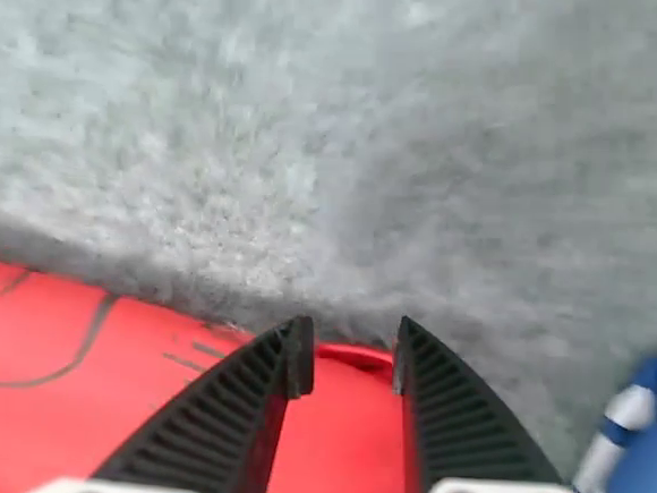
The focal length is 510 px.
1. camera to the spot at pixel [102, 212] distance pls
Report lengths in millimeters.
145
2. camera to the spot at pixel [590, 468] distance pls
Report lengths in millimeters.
158
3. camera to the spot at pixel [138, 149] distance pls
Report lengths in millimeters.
139
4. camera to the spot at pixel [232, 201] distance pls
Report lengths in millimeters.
143
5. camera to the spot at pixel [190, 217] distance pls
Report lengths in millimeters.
144
